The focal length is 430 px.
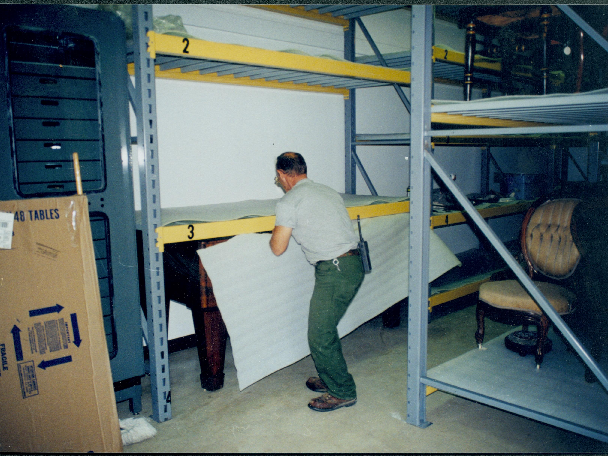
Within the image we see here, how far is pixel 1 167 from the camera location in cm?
214

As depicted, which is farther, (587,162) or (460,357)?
(587,162)

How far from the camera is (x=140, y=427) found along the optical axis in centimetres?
254

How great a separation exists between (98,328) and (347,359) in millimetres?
2182

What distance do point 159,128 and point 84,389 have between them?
2186mm

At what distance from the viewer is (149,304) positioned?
2.60 metres

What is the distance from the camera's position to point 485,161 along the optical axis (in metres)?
6.11

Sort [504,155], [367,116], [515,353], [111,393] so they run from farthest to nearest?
1. [504,155]
2. [367,116]
3. [515,353]
4. [111,393]

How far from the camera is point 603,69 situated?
3328 mm

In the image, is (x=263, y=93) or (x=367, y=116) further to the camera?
(x=367, y=116)

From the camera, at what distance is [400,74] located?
3.48 meters

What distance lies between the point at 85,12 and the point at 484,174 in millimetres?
5376

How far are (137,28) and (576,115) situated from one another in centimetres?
253

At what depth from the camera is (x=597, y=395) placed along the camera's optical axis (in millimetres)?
2436

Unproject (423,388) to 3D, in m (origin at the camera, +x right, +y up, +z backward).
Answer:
(0.73, -0.98, -2.63)

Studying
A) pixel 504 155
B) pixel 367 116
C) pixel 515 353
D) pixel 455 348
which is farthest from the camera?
pixel 504 155

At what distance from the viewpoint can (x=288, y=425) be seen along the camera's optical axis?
2.67 meters

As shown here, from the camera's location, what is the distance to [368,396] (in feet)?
9.94

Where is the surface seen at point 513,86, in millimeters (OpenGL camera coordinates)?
(2547, 1720, -5207)

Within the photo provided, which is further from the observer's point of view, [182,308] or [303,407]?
[182,308]

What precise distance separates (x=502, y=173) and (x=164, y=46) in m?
4.83

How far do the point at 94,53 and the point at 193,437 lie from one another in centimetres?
226

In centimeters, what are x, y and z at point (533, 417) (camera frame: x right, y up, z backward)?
(117, -97, -219)
